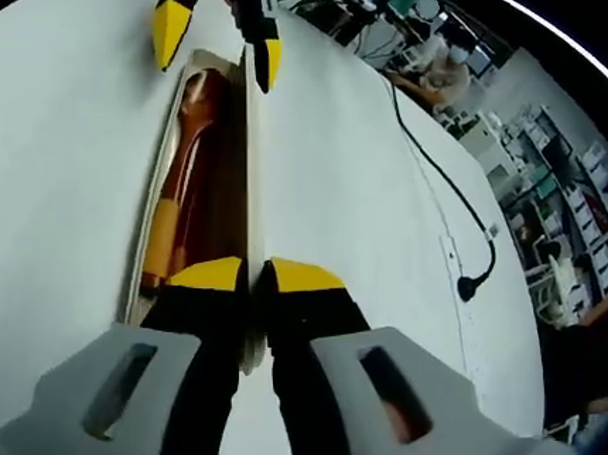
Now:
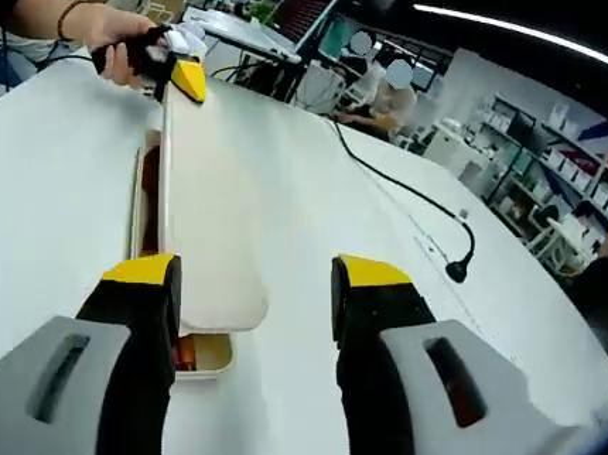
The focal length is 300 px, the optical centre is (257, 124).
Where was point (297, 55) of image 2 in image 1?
[373, 4]
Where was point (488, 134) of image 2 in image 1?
[523, 143]
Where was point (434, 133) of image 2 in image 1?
[475, 122]
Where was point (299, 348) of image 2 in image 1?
hidden
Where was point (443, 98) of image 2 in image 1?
[492, 90]
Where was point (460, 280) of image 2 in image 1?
[466, 299]
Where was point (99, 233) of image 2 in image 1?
[116, 170]
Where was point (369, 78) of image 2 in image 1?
[428, 45]
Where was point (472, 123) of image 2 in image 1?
[513, 127]
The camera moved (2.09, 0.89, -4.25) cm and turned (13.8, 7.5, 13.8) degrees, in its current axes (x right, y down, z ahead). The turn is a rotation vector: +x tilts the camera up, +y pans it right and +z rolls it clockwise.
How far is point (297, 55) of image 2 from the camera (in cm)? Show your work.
Match in image 1: (373, 4)
Lens distortion: too large to triangulate
Depth ≈ 64.2 cm
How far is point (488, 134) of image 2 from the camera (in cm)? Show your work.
Match in image 1: (523, 143)
Lens distortion: too large to triangulate
Depth ≈ 385.6 cm
